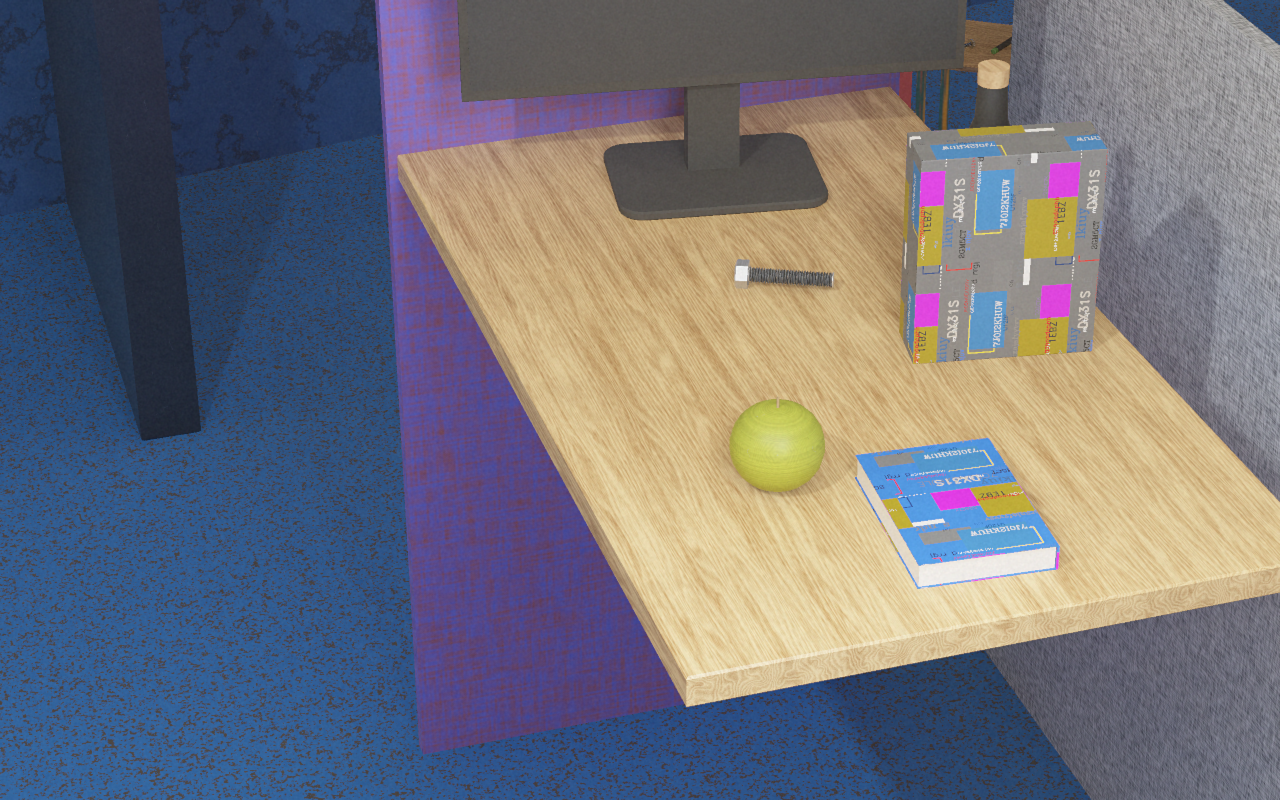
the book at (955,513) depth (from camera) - 2.5 meters
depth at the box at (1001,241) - 2.7 meters
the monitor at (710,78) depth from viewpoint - 3.0 meters
